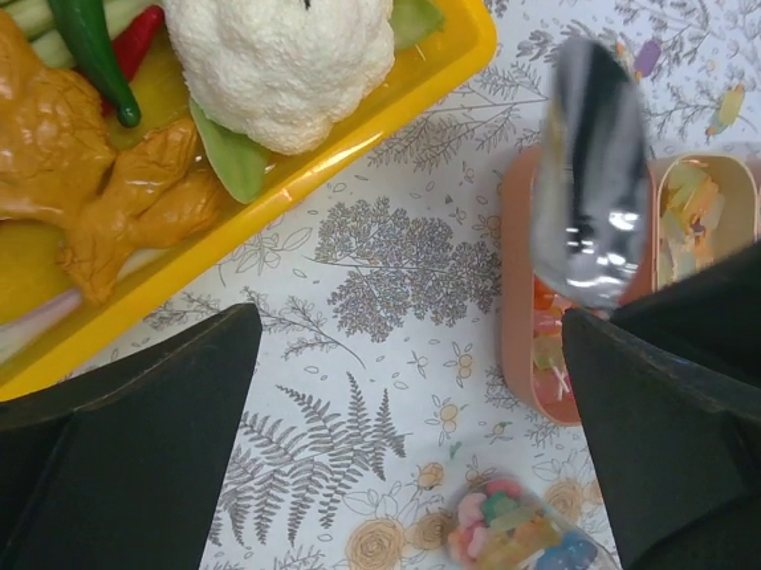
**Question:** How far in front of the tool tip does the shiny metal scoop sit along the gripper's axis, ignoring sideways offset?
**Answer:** The shiny metal scoop: 7.3 centimeters.

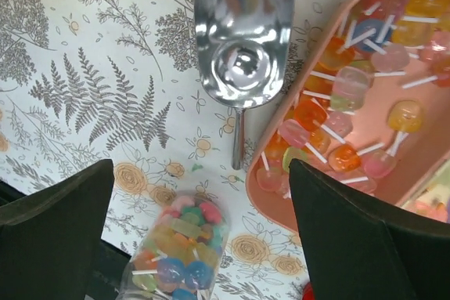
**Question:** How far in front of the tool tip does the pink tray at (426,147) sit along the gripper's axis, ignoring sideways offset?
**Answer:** The pink tray at (426,147): 4.1 centimeters.

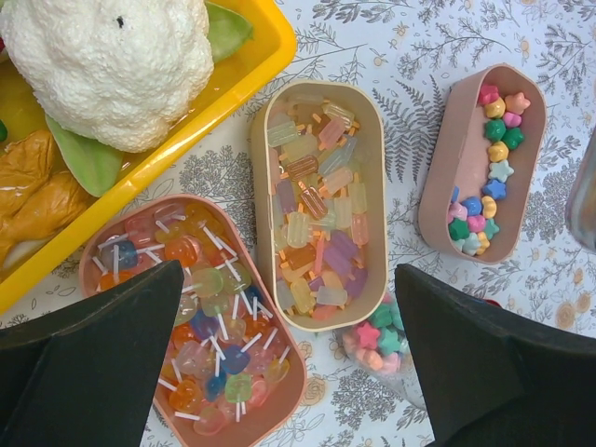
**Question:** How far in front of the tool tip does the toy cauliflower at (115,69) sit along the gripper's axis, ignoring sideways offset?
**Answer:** The toy cauliflower at (115,69): 9.6 centimeters.

